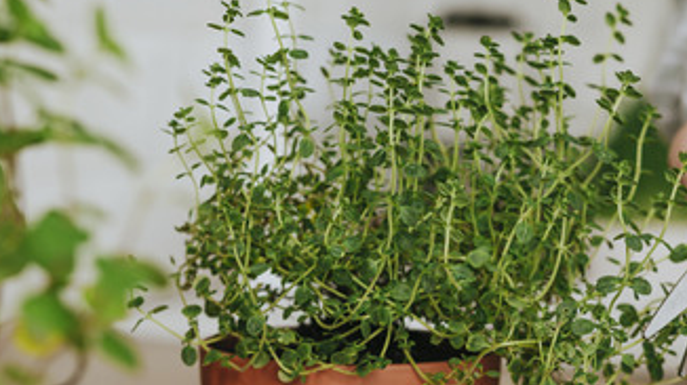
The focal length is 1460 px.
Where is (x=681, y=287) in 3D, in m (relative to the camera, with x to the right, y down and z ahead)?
(0.15, 0.04, 0.65)

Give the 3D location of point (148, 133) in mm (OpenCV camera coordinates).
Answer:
(-210, -64, 1591)

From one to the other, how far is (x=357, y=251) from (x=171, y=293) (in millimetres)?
790

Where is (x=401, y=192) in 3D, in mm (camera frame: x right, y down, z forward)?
(24, 0, 592)

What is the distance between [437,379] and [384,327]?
31mm

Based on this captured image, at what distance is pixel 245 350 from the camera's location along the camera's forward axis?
1.93 ft

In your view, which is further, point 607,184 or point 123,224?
point 123,224

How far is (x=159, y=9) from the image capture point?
5.16ft

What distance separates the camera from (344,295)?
1.98 feet

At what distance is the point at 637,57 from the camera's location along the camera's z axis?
6.59 feet

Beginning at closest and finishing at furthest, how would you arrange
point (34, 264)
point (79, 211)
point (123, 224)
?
point (34, 264) → point (79, 211) → point (123, 224)

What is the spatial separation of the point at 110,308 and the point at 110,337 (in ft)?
0.03

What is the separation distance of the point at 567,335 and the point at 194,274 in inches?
6.1

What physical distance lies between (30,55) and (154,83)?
9.1 inches

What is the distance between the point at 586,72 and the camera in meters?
1.70

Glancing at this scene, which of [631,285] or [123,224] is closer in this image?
[631,285]

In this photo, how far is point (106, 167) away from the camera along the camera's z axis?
4.85 ft

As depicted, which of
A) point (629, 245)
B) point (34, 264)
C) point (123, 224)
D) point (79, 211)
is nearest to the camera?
point (34, 264)

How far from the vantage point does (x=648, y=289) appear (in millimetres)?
597

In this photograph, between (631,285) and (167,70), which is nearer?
(631,285)

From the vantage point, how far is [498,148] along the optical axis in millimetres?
594

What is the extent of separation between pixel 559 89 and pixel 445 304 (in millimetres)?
104

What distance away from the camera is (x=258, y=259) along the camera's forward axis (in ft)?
1.94
